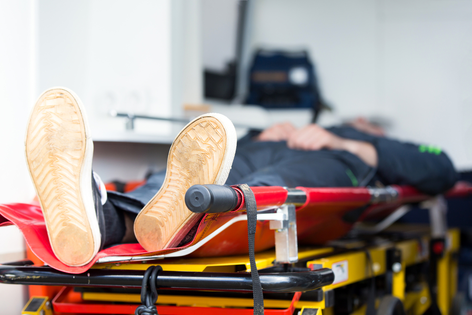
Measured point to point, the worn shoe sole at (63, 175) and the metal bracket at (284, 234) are 0.46 m apart.
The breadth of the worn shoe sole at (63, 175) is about 0.11 m.
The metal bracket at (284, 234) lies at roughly 1.40 m from the camera.
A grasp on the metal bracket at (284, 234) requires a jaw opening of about 0.04 m.
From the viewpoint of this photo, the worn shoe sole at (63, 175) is 1.33 m away.
